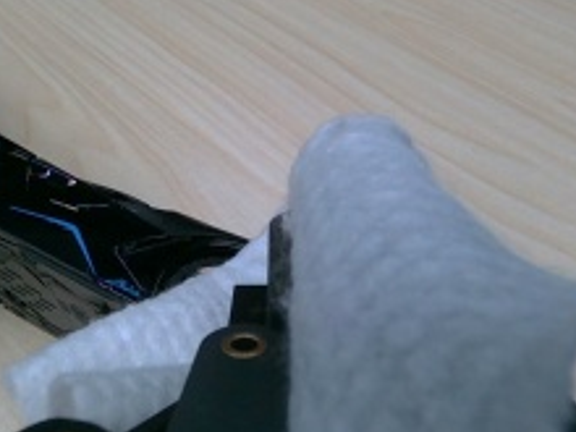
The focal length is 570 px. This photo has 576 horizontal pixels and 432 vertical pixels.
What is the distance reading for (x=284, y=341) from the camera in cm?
7.5

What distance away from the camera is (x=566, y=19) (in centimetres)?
30.5

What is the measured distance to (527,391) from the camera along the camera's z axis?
0.200ft

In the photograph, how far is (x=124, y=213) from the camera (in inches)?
5.32

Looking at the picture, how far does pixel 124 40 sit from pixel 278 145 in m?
0.101

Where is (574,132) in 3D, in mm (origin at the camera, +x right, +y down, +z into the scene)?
(125, -37, 251)

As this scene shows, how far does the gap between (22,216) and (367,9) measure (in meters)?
0.223

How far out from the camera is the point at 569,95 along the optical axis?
0.266m

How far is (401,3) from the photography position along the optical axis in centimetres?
30.5

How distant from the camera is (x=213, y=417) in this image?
0.062 m

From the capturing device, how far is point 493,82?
26.8 cm

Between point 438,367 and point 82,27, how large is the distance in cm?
26.8

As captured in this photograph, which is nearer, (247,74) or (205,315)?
(205,315)

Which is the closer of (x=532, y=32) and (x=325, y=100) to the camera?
(x=325, y=100)

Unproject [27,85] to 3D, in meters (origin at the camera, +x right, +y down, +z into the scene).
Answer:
(-0.116, -0.058, 0.248)

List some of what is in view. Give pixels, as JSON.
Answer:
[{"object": "white wipe", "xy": [401, 331]}]

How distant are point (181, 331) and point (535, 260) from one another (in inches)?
6.08
